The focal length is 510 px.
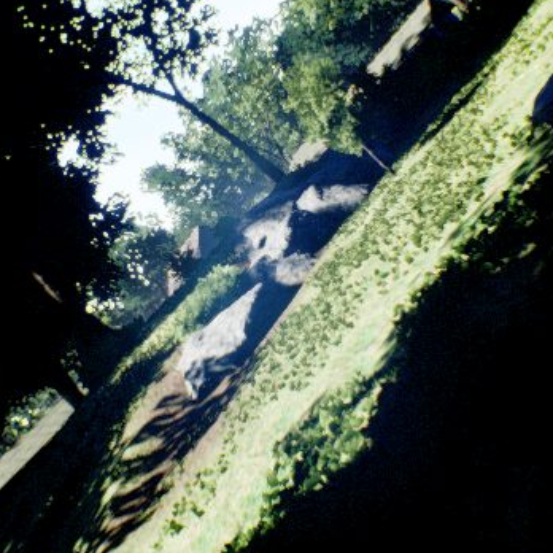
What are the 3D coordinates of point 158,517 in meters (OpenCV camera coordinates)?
(-1.86, 3.68, 8.34)

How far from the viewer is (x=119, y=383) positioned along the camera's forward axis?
18.4 metres

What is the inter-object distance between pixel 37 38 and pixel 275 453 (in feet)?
97.2

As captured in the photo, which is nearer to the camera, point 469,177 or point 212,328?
point 469,177

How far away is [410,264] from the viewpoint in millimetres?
7333

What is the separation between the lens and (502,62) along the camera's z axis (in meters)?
15.7

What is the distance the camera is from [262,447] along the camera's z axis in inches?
261

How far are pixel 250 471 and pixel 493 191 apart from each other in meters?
4.60

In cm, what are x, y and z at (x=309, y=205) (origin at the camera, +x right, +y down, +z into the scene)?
(122, -277, 1931)

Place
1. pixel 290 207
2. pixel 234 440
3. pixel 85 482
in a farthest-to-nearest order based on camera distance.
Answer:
pixel 290 207 > pixel 85 482 > pixel 234 440

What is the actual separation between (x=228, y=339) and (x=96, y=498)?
471 cm

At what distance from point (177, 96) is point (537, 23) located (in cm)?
2034

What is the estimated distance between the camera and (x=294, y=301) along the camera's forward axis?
46.1 feet

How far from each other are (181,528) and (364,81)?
30311mm

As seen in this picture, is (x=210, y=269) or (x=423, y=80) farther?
(x=423, y=80)

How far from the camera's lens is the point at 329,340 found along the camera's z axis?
7839 mm

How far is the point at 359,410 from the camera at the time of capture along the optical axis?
199 inches

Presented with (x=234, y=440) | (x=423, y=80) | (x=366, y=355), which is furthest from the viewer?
(x=423, y=80)

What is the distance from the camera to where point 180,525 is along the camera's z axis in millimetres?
6842

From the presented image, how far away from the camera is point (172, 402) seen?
44.4ft

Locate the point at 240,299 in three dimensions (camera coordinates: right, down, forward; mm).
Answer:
(-1093, 616, 15339)

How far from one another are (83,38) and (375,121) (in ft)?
61.5

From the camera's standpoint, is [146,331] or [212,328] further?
[146,331]
